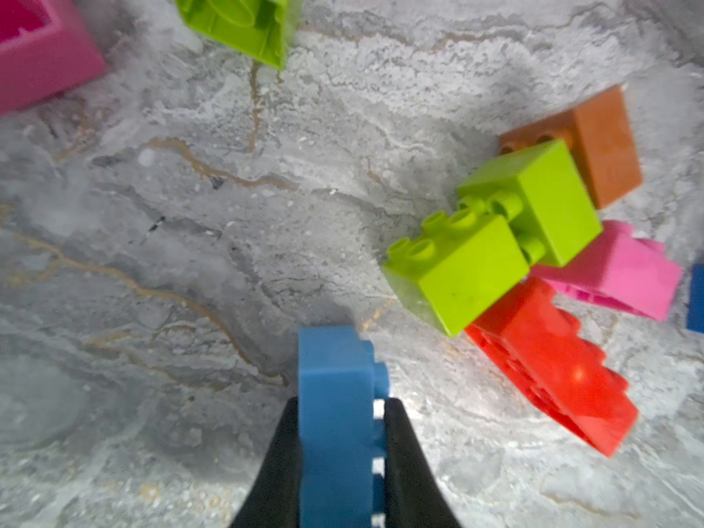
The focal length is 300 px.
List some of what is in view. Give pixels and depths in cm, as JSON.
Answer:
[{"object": "flat blue lego brick", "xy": [331, 366], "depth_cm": 7.6}]

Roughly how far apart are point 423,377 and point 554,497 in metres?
0.093

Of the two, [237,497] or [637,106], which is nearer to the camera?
[237,497]

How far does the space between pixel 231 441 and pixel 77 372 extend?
5.2 cm

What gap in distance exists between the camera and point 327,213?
0.344 feet

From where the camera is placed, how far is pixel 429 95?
0.360 ft

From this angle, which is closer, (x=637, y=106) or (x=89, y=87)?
(x=89, y=87)

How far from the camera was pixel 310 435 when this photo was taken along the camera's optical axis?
75 millimetres

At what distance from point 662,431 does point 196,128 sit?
0.252 m

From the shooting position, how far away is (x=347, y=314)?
11.1 centimetres

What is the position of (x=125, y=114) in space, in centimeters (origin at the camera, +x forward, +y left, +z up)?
(8.6, 6.9, 4.3)

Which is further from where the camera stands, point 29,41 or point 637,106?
point 637,106

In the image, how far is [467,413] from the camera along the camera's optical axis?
129mm

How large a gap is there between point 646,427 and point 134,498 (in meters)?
0.228

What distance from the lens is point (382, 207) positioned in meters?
0.110

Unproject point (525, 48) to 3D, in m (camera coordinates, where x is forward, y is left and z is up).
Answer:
(0.118, -0.071, 0.082)

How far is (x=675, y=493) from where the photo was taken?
0.167m

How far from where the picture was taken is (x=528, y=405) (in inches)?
5.37
